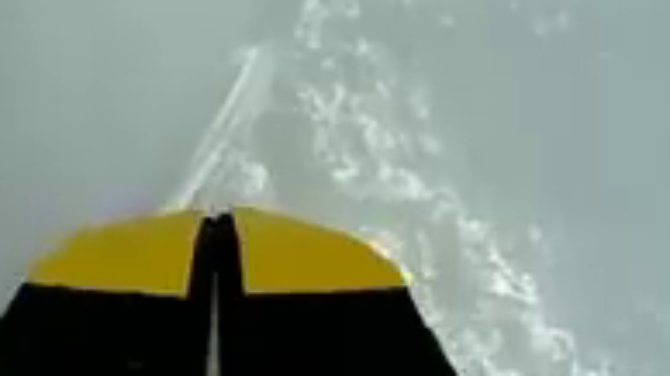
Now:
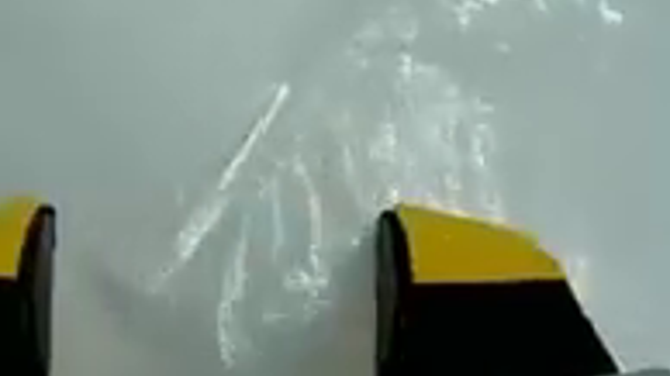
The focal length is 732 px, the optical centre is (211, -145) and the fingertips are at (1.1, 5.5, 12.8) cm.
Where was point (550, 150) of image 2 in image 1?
[506, 116]
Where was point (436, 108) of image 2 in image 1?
[383, 86]
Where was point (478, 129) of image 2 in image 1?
[425, 104]
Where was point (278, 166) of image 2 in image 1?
[230, 155]
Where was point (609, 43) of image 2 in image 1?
[562, 5]
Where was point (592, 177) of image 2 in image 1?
[550, 142]
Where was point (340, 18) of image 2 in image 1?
[287, 1]
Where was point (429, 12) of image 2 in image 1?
out of view
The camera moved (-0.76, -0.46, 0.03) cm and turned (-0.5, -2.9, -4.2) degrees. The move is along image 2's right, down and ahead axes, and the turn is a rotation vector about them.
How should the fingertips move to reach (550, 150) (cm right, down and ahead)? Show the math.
Same point in image 1: (506, 116)
Lens distortion: too large to triangulate
Depth by eye ≈ 13.9 cm
Right of the camera ≈ 7.5 cm
Down from the camera ≈ 6.5 cm
From the fingertips = (right, down, depth) - fingertips = (7.5, 6.5, 13.9) - (1.1, 5.5, 12.8) = (6.4, 1.0, 1.1) cm
Between the fingers? no
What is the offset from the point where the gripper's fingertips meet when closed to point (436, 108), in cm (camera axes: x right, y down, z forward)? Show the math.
Same point in image 1: (383, 86)
Lens distortion: too large to triangulate
Depth by eye ≈ 14.7 cm
Right of the camera ≈ 4.9 cm
Down from the camera ≈ 5.5 cm
From the fingertips = (right, down, depth) - fingertips = (4.9, 5.5, 14.7) - (1.1, 5.5, 12.8) = (3.8, 0.0, 1.9) cm
Between the fingers? no
